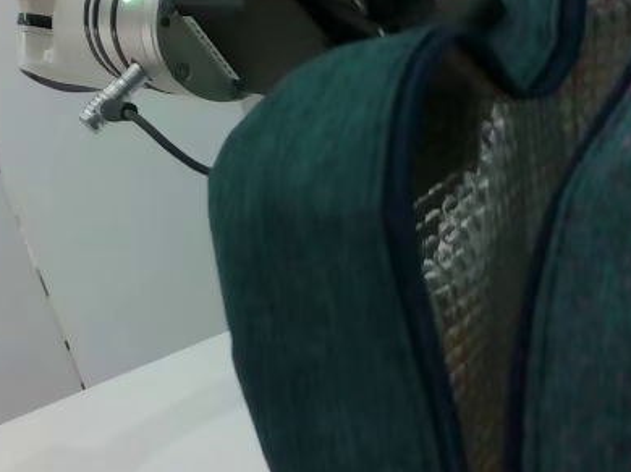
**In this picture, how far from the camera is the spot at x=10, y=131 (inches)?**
That's 55.0 inches.

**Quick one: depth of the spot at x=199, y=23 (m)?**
That's 0.350 metres.

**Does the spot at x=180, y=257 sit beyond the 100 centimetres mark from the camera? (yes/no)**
Yes.

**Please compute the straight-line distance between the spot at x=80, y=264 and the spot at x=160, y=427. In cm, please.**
88.0 centimetres or so.

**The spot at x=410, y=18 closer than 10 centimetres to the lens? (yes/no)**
No.

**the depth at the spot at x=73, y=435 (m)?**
Maybe 0.655 metres.

